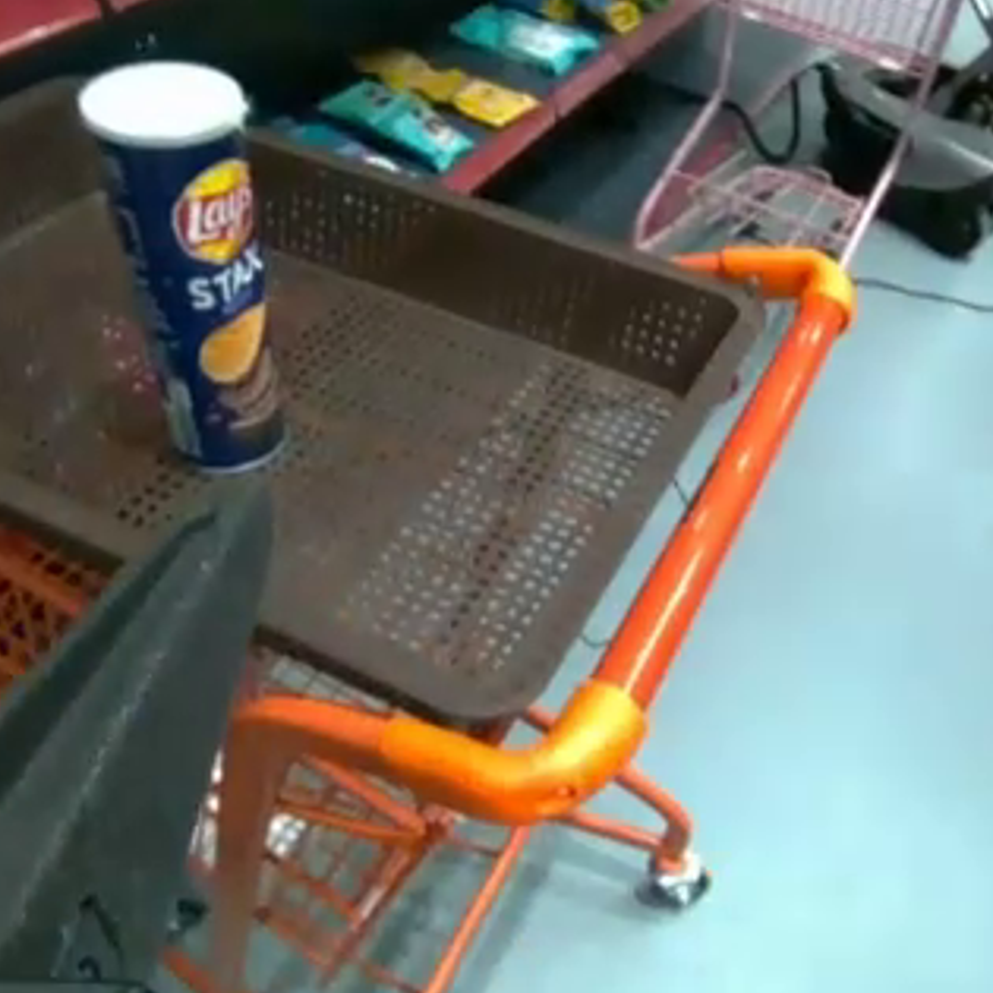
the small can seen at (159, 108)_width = 2.4 inches
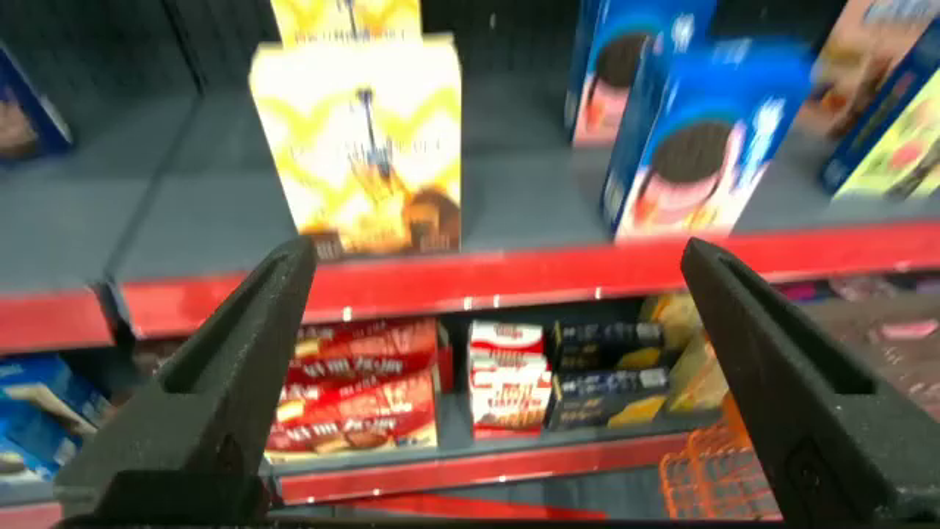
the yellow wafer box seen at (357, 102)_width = 4.3 inches
